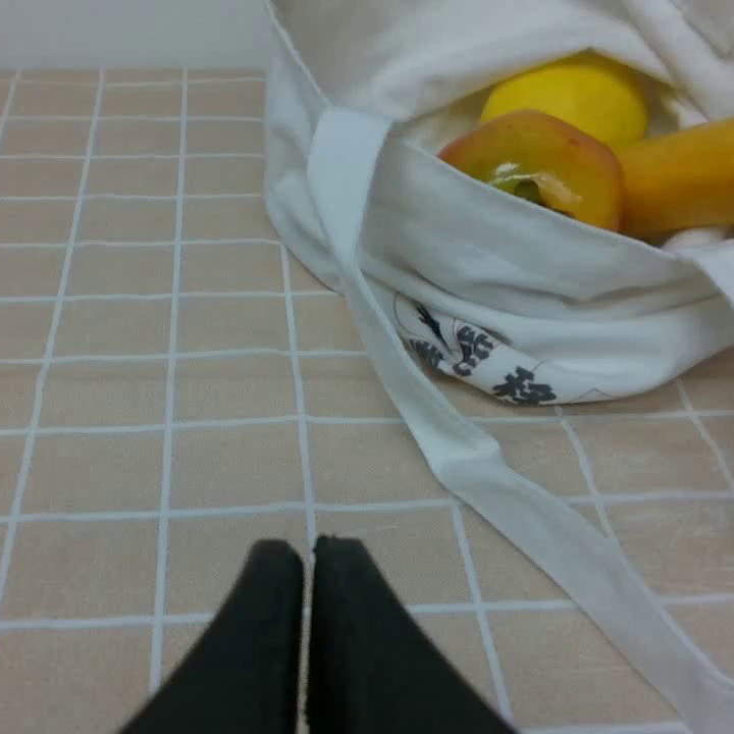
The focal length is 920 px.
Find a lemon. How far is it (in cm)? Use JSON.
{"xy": [586, 90], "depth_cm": 39.8}
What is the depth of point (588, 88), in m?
0.399
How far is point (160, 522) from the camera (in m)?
0.298
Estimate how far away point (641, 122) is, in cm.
41.0
